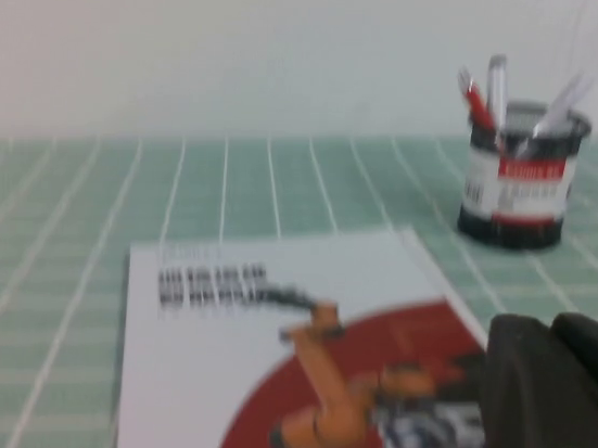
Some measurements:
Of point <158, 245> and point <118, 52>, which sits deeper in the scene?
Farther: point <118, 52>
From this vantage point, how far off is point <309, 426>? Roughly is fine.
It's about 34 cm away.
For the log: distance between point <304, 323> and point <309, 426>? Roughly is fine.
I get 10 cm.
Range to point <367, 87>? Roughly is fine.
Approximately 76 cm.
